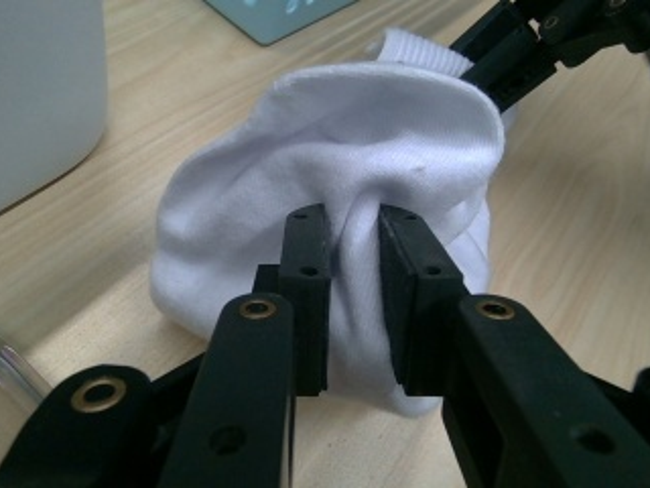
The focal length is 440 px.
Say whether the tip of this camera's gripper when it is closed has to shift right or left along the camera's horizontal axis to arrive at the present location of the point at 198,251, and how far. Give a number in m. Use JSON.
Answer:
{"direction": "left", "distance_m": 0.041}

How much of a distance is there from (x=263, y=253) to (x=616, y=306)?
0.595 ft

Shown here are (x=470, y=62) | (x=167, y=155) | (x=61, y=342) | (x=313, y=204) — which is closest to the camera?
(x=313, y=204)

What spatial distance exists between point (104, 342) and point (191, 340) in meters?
0.025

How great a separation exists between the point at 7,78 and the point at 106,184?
57 millimetres

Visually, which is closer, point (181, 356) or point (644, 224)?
point (181, 356)

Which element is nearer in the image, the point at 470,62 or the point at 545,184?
the point at 470,62

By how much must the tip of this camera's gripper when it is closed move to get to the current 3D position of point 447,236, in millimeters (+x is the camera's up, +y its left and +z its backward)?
(4, -25, -9)

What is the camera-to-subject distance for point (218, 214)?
111 millimetres

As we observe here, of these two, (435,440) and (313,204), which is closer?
(313,204)

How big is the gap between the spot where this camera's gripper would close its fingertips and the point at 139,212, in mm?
88

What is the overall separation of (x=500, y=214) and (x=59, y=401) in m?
0.200

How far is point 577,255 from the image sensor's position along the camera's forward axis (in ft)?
0.707

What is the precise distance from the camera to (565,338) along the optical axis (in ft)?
0.616

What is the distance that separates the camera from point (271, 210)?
109mm

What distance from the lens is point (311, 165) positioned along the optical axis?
0.342 feet

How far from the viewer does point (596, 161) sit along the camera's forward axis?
0.261 metres

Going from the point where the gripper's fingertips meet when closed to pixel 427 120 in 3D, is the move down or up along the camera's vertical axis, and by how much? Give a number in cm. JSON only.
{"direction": "up", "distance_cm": 3.1}

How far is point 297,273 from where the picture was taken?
78 mm

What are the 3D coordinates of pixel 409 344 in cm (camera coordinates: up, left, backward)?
(-1.8, -1.5, -8.1)

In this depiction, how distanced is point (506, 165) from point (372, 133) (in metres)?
0.153

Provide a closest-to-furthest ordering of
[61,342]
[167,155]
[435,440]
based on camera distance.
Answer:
[61,342] → [435,440] → [167,155]

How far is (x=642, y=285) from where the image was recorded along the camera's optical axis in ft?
0.720

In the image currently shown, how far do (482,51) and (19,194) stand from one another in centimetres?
18.6

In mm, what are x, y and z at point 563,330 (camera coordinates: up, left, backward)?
(-37, -102, -189)

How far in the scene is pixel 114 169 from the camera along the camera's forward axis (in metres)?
0.161

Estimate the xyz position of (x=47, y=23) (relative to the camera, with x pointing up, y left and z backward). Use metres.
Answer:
(0.052, 0.065, -0.102)
